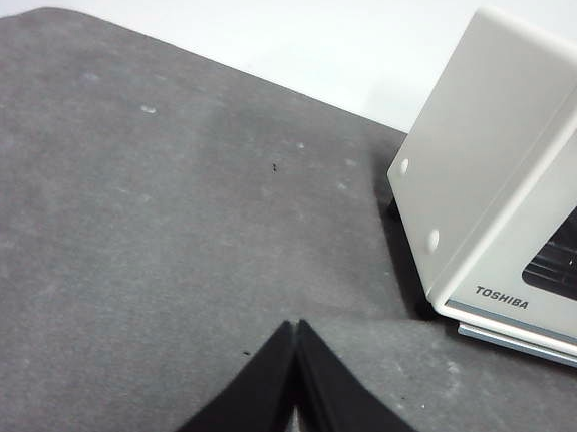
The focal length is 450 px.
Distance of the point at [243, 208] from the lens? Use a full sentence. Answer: The range from the camera to the point at [243, 208] is 396 mm.
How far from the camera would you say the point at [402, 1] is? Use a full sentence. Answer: Along the camera's viewing axis, the point at [402, 1] is 649 mm out.
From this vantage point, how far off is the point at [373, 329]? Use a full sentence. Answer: In camera coordinates, the point at [373, 329] has a depth of 325 mm.
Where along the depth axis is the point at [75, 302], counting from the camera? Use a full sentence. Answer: In this image, the depth of the point at [75, 302] is roughly 256 mm.
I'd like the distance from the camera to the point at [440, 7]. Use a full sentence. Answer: In camera coordinates, the point at [440, 7] has a depth of 651 mm.
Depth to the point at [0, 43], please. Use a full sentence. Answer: Relative to the camera, the point at [0, 43] sits at a depth of 492 mm.
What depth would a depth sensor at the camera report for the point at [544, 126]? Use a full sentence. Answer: The camera is separated from the point at [544, 126] by 259 mm.
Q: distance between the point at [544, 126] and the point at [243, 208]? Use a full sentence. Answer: The distance separating the point at [544, 126] and the point at [243, 208] is roughly 234 mm.
